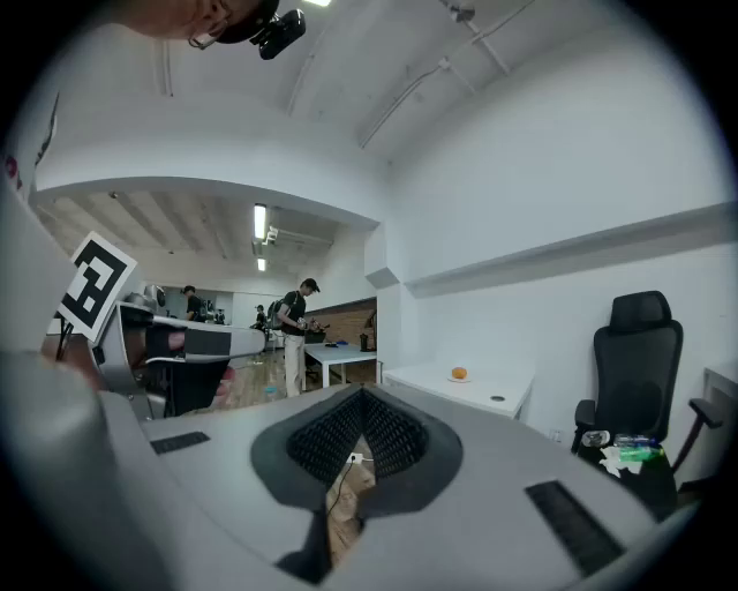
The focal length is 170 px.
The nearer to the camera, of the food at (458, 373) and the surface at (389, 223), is the food at (458, 373).
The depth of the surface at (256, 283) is 5.50 m.
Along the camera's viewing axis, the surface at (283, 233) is 3.09 m out.
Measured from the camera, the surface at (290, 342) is 2.24 m away.
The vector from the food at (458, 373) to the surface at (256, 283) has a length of 6.46 m.
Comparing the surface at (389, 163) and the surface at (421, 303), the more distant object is the surface at (389, 163).
